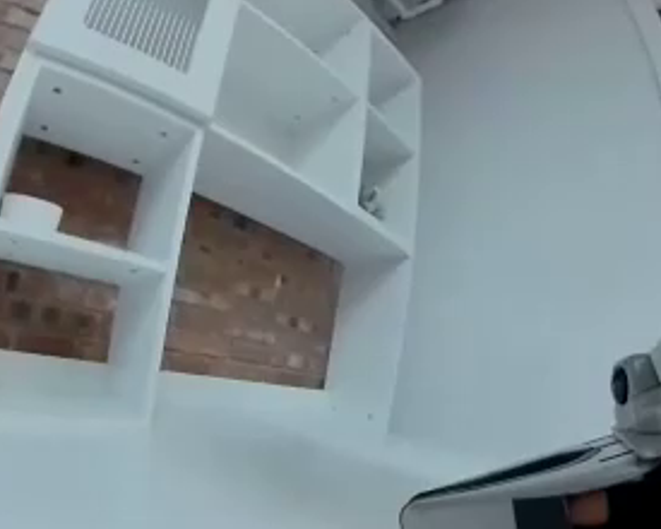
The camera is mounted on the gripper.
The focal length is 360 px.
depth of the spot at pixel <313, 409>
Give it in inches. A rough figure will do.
approx. 42 in
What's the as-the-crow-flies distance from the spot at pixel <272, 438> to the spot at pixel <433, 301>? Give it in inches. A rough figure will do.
approx. 38 in
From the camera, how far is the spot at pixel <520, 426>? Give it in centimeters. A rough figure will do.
approx. 107 cm
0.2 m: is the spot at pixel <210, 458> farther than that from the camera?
yes
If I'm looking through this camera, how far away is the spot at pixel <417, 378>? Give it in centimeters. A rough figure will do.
approx. 133 cm
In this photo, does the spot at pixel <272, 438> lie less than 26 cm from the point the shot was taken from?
no
